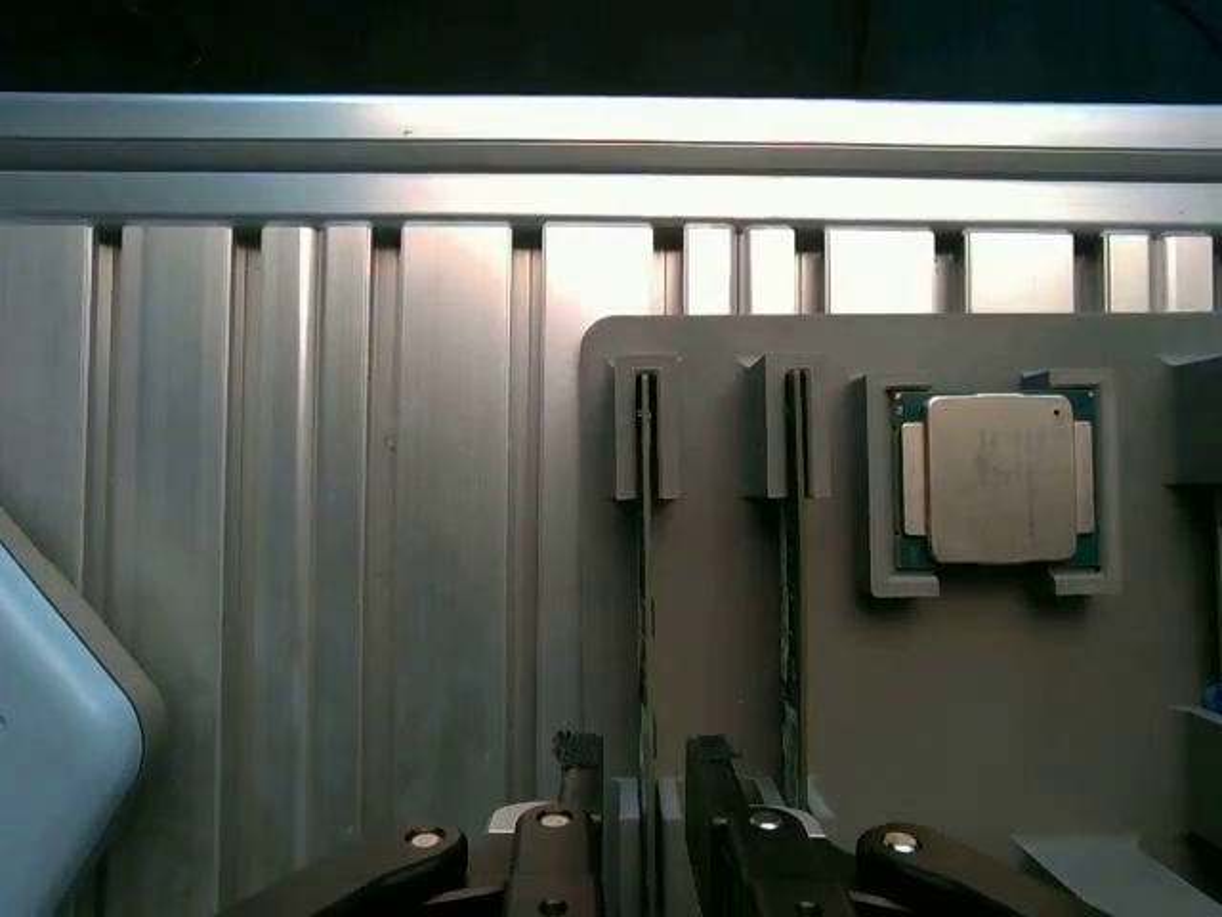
Operator: How much is the width of the square silver processor? Roughly is fine.
Robot: 4 cm.
